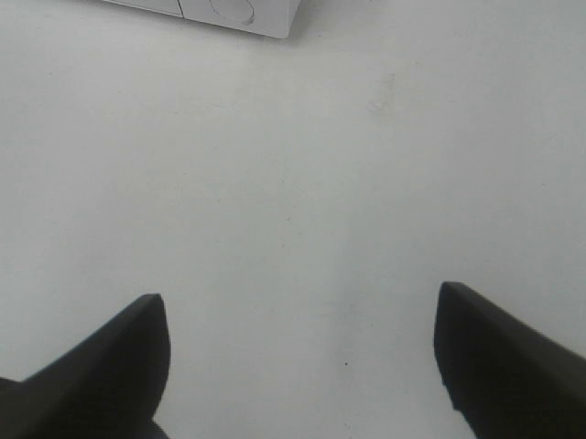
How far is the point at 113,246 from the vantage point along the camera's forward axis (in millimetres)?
353

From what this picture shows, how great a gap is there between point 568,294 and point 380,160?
0.586ft

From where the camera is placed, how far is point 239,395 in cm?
33.0

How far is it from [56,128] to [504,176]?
0.370 metres

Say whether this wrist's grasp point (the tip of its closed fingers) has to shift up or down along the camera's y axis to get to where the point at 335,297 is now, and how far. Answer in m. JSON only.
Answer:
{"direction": "down", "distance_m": 0.041}

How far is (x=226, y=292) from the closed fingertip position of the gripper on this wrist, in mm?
236

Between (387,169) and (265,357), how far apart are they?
17.7 cm

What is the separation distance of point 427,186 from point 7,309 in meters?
0.336

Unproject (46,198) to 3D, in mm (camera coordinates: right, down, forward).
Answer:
(-193, -4, 361)

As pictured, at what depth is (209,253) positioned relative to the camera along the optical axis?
0.355 meters

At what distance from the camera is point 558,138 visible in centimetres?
39.4

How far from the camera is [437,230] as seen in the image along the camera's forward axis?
0.368 m

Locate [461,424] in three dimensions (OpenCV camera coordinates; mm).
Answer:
(37, 48, 101)

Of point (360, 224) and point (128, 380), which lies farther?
point (360, 224)

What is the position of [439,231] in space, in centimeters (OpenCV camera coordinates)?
(11.7, 2.3, 36.7)

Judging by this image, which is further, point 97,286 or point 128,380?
point 97,286

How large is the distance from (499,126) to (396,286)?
166 mm

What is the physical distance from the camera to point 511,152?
0.388 meters

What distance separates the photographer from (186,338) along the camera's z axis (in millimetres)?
340

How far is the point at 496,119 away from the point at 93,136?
1.106 ft

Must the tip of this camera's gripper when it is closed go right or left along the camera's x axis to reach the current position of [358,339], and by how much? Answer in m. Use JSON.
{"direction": "right", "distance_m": 0.048}

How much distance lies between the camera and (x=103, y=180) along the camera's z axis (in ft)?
1.198

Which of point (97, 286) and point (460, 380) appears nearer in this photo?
point (460, 380)

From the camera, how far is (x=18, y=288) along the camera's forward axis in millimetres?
345

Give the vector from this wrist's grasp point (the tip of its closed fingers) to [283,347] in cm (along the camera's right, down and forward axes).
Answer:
(-0.8, 7.6, 21.9)
